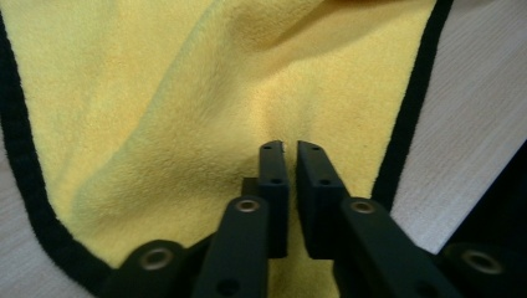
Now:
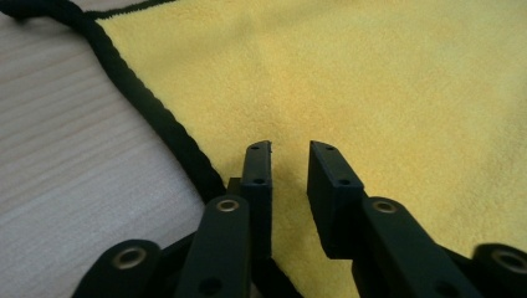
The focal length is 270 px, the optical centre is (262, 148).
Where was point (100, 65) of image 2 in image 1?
out of view
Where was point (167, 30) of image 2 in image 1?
out of view
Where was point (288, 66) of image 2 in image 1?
out of view
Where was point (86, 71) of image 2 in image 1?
out of view
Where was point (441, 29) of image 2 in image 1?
out of view
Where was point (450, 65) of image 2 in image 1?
out of view
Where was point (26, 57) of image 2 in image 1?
out of view
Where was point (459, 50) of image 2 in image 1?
out of view
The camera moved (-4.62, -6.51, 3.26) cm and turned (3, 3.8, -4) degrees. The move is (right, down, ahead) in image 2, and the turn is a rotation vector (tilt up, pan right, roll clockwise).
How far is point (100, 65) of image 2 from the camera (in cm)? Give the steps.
Same point in image 1: out of view, so can't triangulate
Estimated depth ≈ 13.4 cm
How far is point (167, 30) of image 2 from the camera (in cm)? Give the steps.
Same point in image 1: out of view, so can't triangulate
Estimated depth ≈ 15.3 cm
